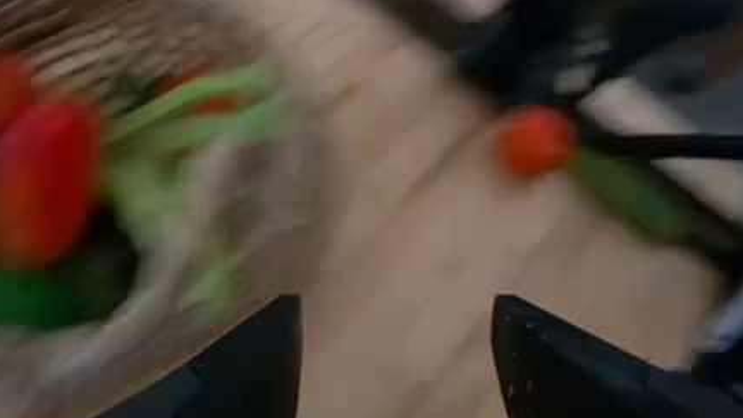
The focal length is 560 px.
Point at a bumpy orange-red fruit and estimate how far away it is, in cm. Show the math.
Pixel: (537, 138)
Endpoints: (497, 153), (571, 129)
Size in the image = sqrt((571 - 497)**2 + (153 - 129)**2) = 78 px
Actual size ~ 8.3 cm
Distance = focal length * actual size / size in the image = 560 * 8.3 / 78 = 59.6 cm
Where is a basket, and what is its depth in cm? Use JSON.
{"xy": [97, 23], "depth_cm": 41.3}
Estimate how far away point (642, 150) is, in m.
0.634
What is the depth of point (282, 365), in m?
0.086
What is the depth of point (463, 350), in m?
0.523
